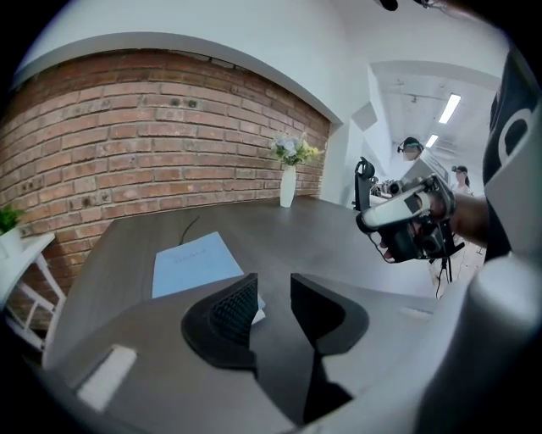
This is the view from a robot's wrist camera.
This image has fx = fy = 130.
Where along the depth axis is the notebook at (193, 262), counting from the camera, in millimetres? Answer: Its depth is about 221 mm.
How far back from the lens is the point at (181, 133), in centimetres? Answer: Roughly 38.7 cm from the viewpoint.
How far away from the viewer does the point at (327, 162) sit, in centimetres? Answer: Maybe 106.0 cm.
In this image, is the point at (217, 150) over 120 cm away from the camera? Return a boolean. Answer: False
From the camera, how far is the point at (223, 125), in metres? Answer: Estimated at 0.479 m.
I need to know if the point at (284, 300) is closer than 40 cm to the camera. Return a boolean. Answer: True
